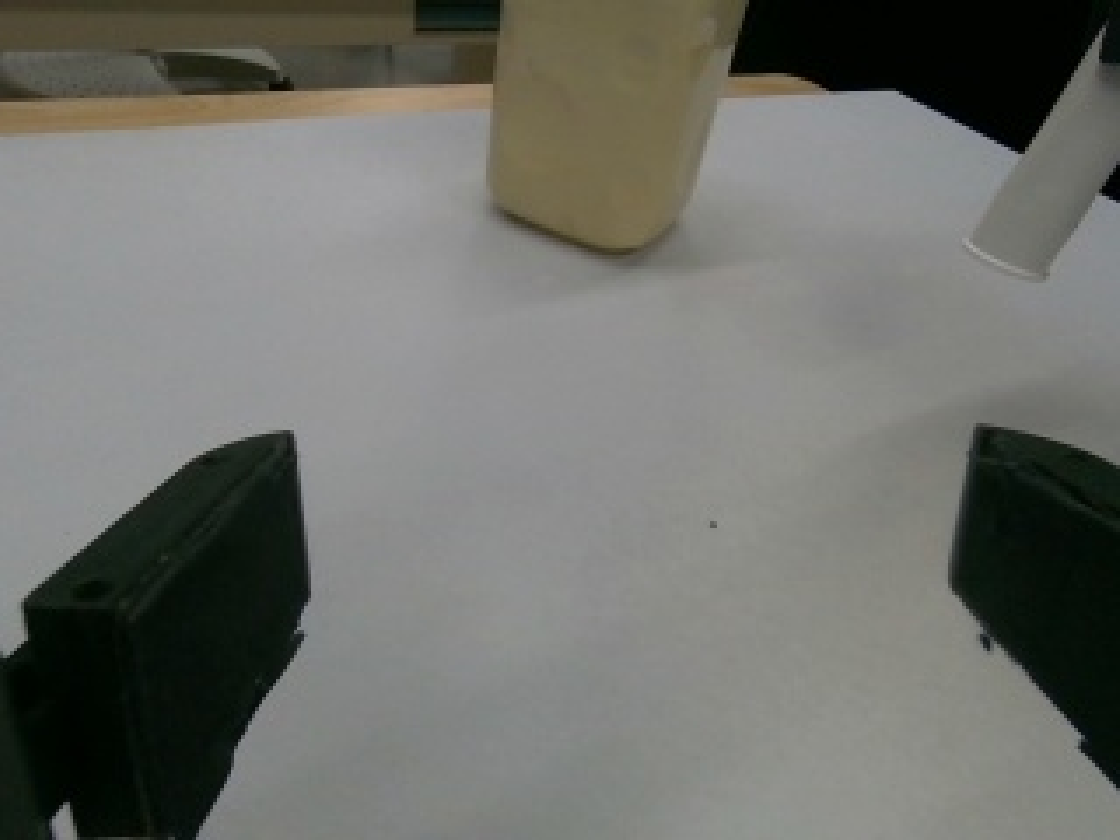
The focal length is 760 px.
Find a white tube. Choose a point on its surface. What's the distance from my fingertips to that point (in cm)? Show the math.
Where the fingertips would meet: at (611, 471), depth: about 11.4 cm
White tube: at (1111, 99), depth: about 19.8 cm
Forward = object depth - fingertip depth = 19.8 - 11.4 = 8.4 cm
Right of the fingertips: about 13.9 cm
Down from the fingertips: about -9.2 cm
Distance = sqrt(forward^2 + right^2 + down^2) = sqrt(8.4^2 + 13.9^2 + (-9.2)^2) = 18.7 cm
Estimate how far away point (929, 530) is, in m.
0.236
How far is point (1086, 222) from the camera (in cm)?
45.0
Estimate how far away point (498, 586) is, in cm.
19.8
